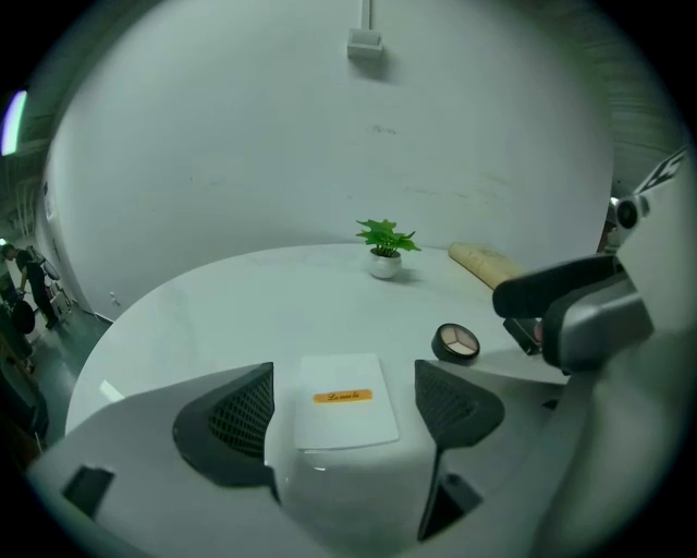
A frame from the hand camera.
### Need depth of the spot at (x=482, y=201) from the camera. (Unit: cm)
The distance between the camera and the spot at (x=482, y=201) comes out to 42 cm.

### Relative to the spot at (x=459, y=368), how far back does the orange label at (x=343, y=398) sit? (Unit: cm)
In this image, the orange label at (x=343, y=398) is behind the spot at (x=459, y=368) by roughly 5 cm.

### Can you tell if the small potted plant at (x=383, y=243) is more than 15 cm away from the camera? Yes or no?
Yes

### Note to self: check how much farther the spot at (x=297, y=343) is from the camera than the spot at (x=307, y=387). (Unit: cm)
In this image, the spot at (x=297, y=343) is behind the spot at (x=307, y=387) by roughly 4 cm.

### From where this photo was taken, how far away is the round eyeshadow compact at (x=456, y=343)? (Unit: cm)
Seen from the camera, the round eyeshadow compact at (x=456, y=343) lies at a depth of 14 cm.

